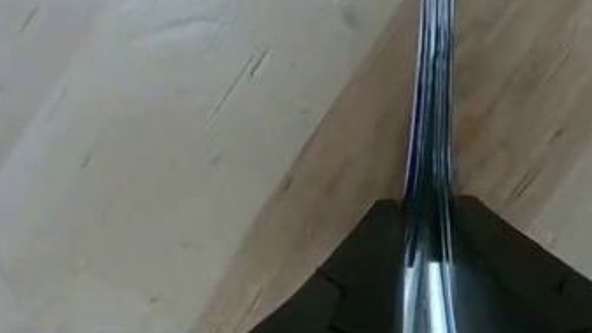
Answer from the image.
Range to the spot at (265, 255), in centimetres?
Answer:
Approximately 10.6 centimetres
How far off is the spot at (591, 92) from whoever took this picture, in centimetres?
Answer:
Approximately 9.3 centimetres
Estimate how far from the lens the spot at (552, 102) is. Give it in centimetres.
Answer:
Approximately 9.4 centimetres
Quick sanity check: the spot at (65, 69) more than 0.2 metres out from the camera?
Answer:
Nope
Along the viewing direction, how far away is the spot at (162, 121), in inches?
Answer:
Approximately 4.0 inches
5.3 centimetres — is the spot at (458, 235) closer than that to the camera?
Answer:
Nope
